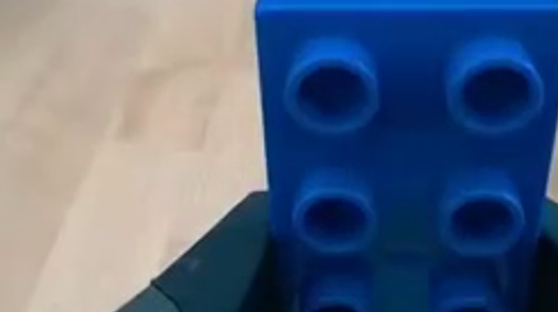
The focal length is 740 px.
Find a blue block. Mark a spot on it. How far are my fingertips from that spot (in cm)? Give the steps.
Where the fingertips would meet: at (393, 239), depth ≈ 11.0 cm
Blue block: at (413, 30), depth ≈ 7.3 cm
Forward = object depth - fingertip depth = 7.3 - 11.0 = -3.7 cm
Right of the fingertips ≈ -0.1 cm
Down from the fingertips ≈ -2.7 cm
Distance = √(forward² + right² + down²) = √((-3.7)² + (-0.1)² + (-2.7)²) = 4.6 cm
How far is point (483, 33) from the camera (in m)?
0.073
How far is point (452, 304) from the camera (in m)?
0.086
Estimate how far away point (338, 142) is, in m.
0.079
